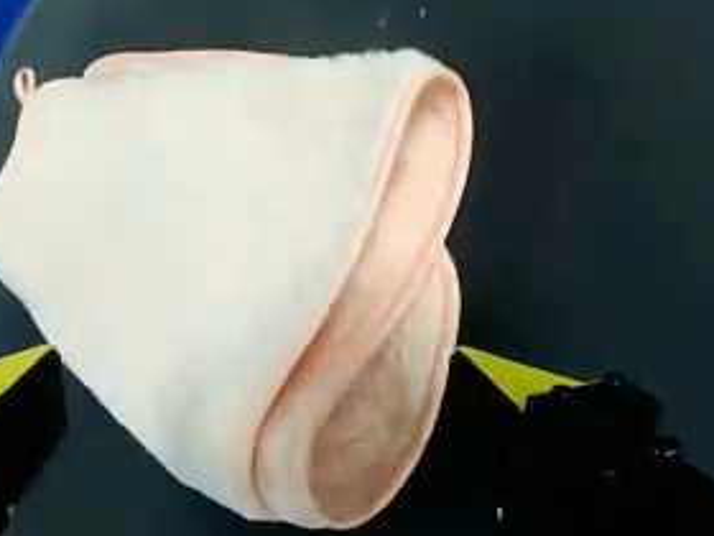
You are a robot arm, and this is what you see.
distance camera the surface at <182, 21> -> 13.6 in
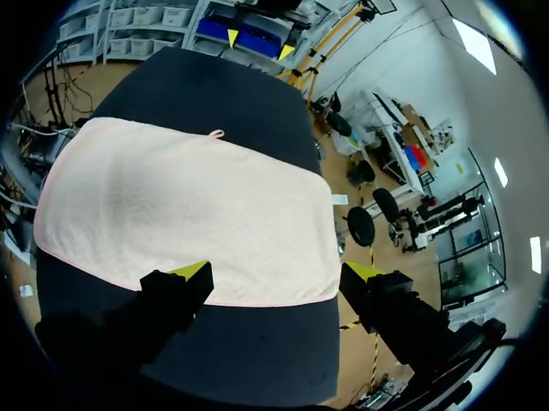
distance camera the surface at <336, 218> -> 63.2 in
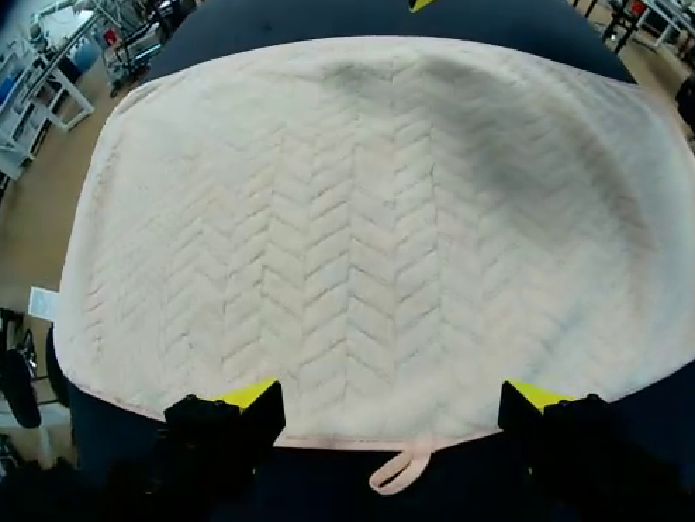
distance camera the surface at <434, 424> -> 5.3 in
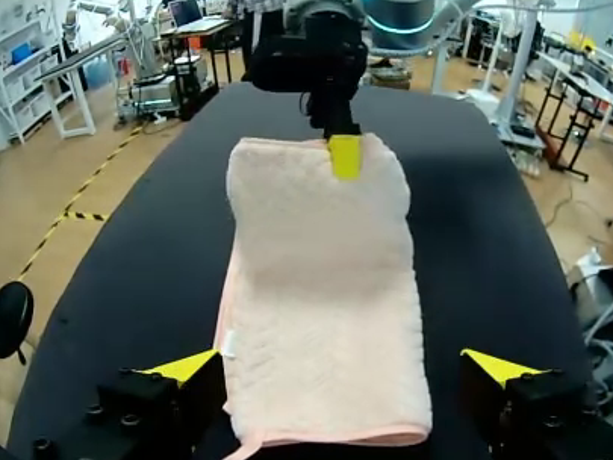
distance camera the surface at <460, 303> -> 12.7 in
